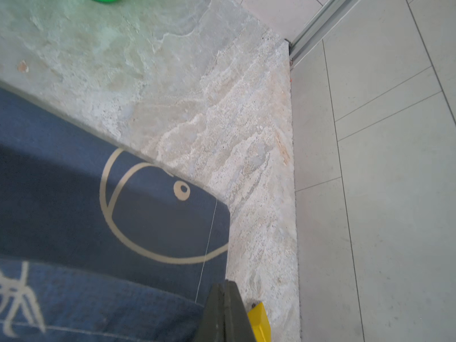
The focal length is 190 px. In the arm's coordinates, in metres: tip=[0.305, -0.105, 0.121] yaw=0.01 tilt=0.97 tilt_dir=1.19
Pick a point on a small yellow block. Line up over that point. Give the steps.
Small yellow block: pixel (259, 318)
Where the gripper would land: (172, 278)
Error right in the picture ≈ 0.096 m
Error up in the picture ≈ -0.036 m
Picture right, in the arm's axes = (cos(yaw), sin(yaw)) = (cos(0.01), sin(0.01)) = (1.000, 0.010)
Picture up, in the arm's axes = (-sin(yaw), cos(yaw)) = (-0.010, 1.000)
Move = error right × picture right + error up × picture up = 0.096 × (1.000, 0.010) + (-0.036) × (-0.010, 1.000) = (0.096, -0.035) m
Target = tip + move = (0.305, -0.105) + (0.096, -0.035) = (0.401, -0.140) m
Length of the move = √(0.096² + (-0.035)²) = 0.102 m
Lined up before moving (within 0.02 m)? 0.102 ≥ 0.02, so no
